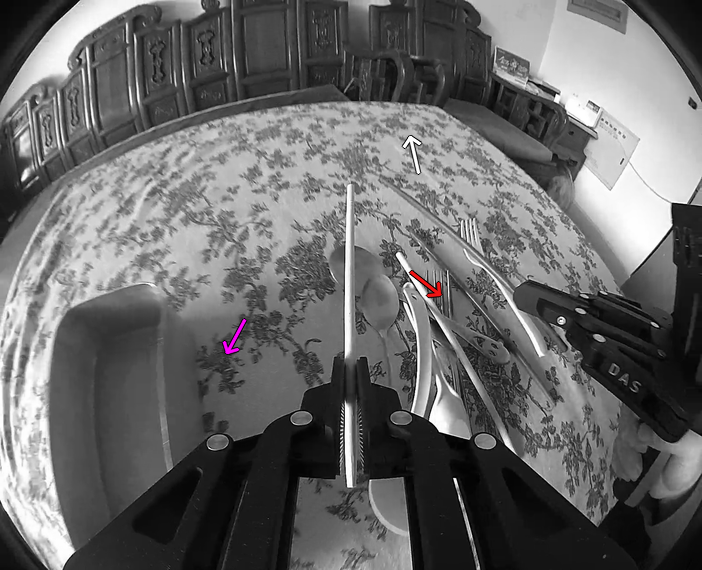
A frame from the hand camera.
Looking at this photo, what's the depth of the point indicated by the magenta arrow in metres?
0.18 m
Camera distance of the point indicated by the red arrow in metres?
0.22 m
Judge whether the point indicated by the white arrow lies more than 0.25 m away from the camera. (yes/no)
yes
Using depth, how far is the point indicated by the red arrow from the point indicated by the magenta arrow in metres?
0.17 m
